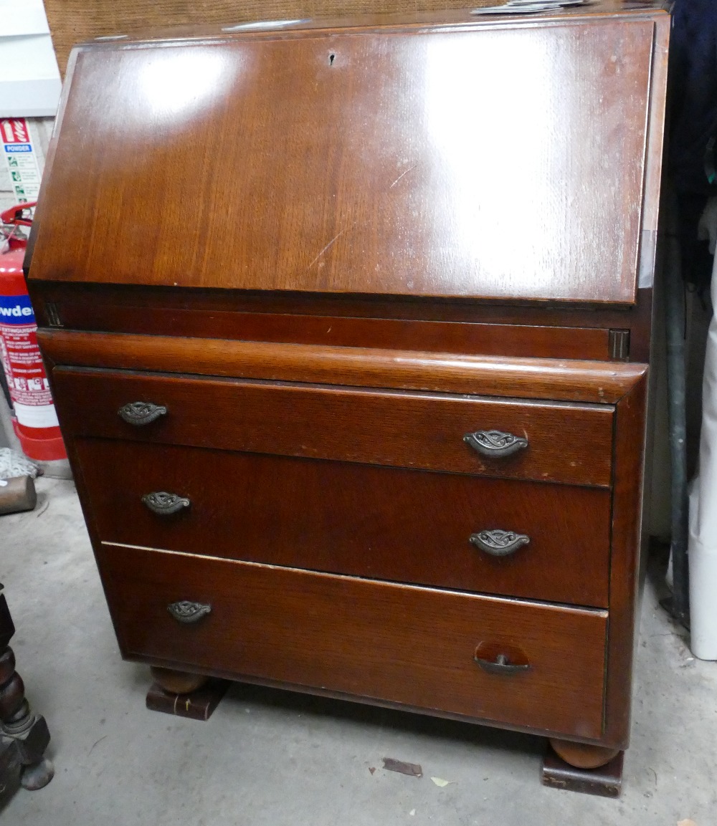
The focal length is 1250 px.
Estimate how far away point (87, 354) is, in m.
1.65
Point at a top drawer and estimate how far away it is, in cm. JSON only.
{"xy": [343, 425], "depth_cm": 155.5}
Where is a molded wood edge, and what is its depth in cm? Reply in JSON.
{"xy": [348, 367], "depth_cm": 152.6}
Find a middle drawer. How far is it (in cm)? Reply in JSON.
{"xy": [355, 517], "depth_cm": 161.5}
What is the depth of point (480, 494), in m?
1.54
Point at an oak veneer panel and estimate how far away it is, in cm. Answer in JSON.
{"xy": [357, 165], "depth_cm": 151.4}
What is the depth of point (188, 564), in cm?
174.6
